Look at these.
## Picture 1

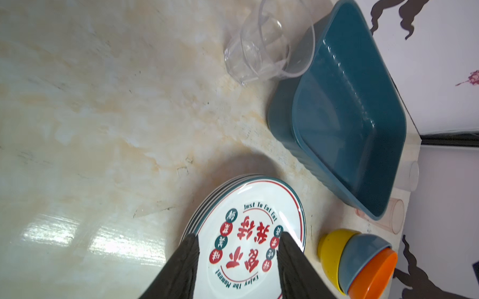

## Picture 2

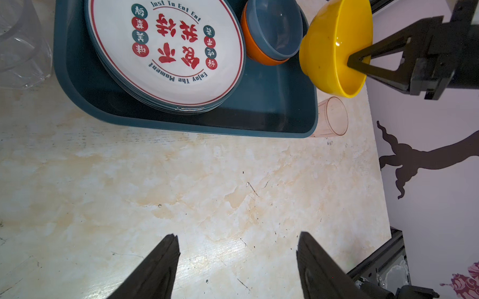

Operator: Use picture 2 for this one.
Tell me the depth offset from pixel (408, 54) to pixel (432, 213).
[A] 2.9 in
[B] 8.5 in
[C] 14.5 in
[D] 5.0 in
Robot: C
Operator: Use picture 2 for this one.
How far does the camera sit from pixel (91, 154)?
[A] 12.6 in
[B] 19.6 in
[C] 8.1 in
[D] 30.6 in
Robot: C
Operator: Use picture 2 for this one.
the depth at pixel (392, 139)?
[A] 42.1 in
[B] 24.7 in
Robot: B
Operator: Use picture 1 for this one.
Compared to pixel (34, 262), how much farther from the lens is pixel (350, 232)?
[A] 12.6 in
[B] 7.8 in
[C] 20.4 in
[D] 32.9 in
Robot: B
